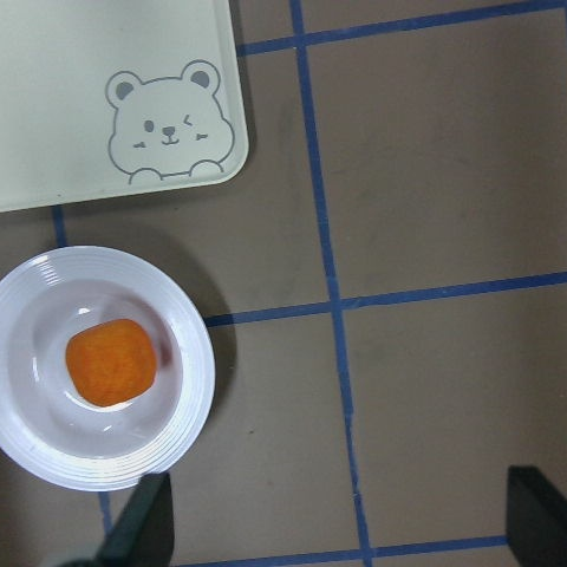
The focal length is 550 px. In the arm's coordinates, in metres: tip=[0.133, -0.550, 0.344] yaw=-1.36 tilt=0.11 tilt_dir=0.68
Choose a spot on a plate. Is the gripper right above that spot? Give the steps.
Plate: pixel (82, 445)
Spot straight below the gripper: (329, 341)
Error right in the image ≈ -0.229 m
Error up in the image ≈ -0.090 m
Image right, in the arm's axes = (cos(yaw), sin(yaw)) = (cos(-1.36), sin(-1.36)) = (0.209, -0.978)
Image up, in the arm's axes = (-sin(yaw), cos(yaw)) = (0.978, 0.209)
Move = error right · image right + error up · image up = -0.229 · (0.209, -0.978) + (-0.090) · (0.978, 0.209) = (-0.136, 0.205) m
Target = tip + move = (0.133, -0.550) + (-0.136, 0.205) = (-0.003, -0.345) m
Length of the move = √((-0.136)² + 0.205²) = 0.246 m
Lined up (within 0.02 m)? 0.246 ≥ 0.02, so no
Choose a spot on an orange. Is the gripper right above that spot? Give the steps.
Orange: pixel (110, 357)
Spot straight below the gripper: (329, 341)
Error right in the image ≈ -0.177 m
Error up in the image ≈ -0.002 m
Image right, in the arm's axes = (cos(yaw), sin(yaw)) = (cos(-1.36), sin(-1.36)) = (0.209, -0.978)
Image up, in the arm's axes = (-sin(yaw), cos(yaw)) = (0.978, 0.209)
Move = error right · image right + error up · image up = -0.177 · (0.209, -0.978) + (-0.002) · (0.978, 0.209) = (-0.039, 0.173) m
Target = tip + move = (0.133, -0.550) + (-0.039, 0.173) = (0.094, -0.377) m
Length of the move = √((-0.039)² + 0.173²) = 0.177 m
Lined up (within 0.02 m)? 0.177 ≥ 0.02, so no
